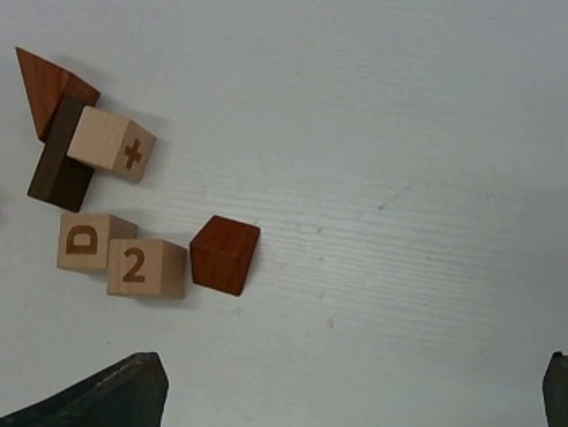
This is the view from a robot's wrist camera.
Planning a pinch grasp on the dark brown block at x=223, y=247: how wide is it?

33mm

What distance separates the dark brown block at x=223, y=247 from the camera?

337mm

